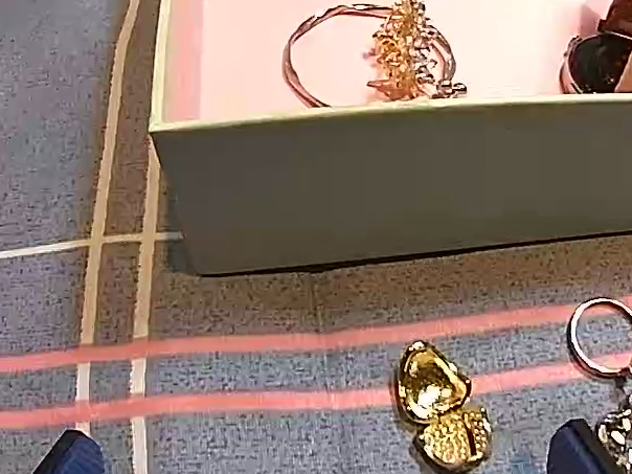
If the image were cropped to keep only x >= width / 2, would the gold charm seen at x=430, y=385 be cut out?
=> no
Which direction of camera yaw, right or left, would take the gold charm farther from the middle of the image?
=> left
